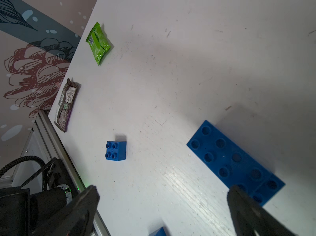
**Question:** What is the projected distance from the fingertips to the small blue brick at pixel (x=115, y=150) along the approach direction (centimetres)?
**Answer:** 12.4 cm ahead.

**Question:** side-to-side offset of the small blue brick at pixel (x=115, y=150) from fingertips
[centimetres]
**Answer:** Approximately 8.5 cm to the left.

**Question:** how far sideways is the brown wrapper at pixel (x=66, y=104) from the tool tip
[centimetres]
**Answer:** 25.3 cm to the left or so.

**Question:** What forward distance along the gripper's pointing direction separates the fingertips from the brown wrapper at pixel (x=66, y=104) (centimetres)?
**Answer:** About 25.8 cm, forward only.

